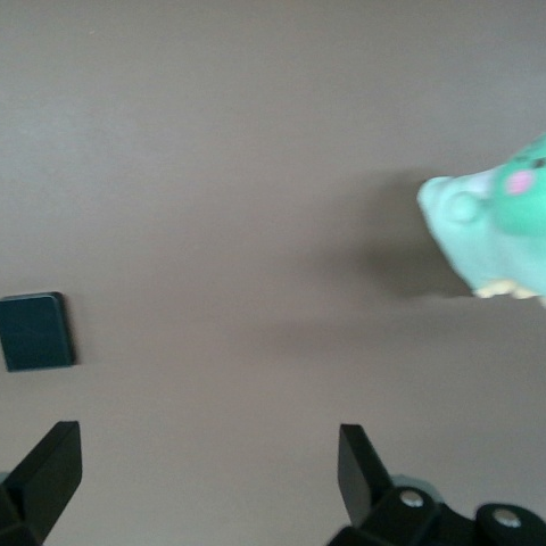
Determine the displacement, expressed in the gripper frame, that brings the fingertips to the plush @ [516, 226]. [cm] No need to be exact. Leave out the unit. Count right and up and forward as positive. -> [21, 8, 15]
